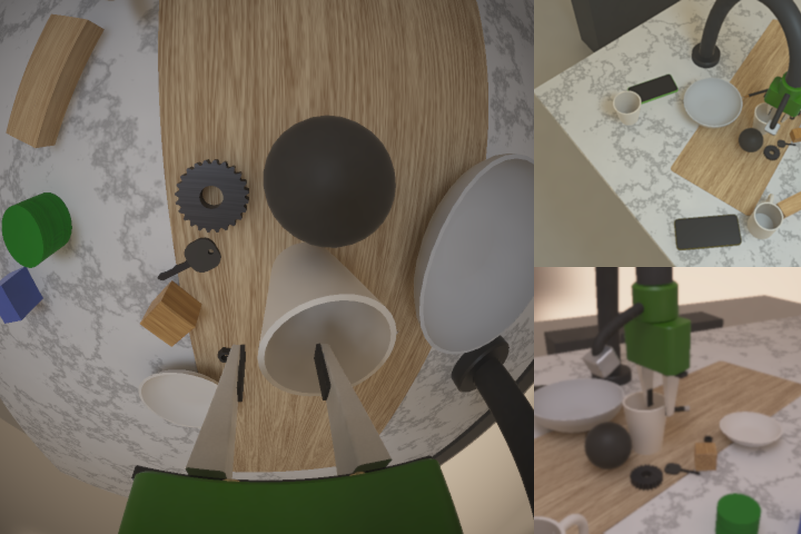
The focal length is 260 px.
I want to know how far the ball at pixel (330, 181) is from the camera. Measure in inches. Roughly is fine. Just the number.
4
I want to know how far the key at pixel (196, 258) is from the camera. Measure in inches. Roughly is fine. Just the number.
7
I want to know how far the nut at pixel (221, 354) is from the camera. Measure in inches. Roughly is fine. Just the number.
8
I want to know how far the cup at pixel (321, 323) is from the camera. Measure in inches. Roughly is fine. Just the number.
7
